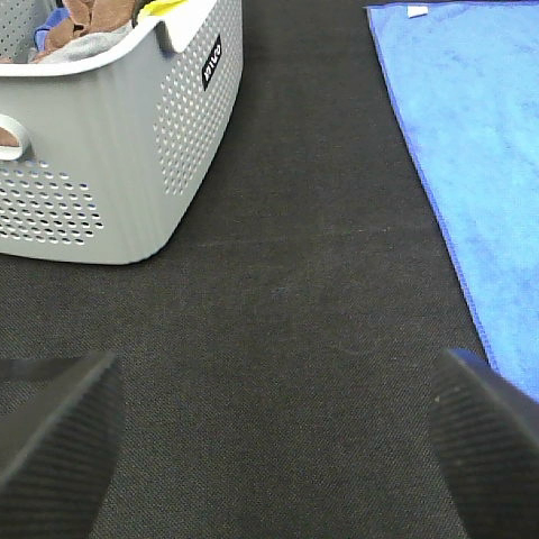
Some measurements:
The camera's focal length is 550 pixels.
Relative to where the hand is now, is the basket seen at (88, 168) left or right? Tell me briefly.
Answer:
Confirmed: left.
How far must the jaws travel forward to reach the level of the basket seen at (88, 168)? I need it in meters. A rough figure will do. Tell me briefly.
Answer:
Estimated 0.23 metres.
